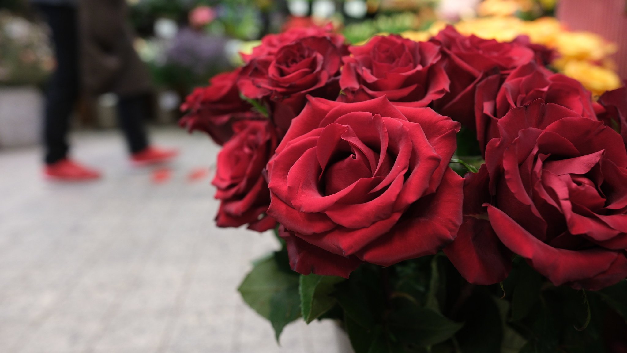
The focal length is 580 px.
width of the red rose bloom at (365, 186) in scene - 0.089 metres
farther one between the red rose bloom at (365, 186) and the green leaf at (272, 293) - the green leaf
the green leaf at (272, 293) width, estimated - 0.037 metres
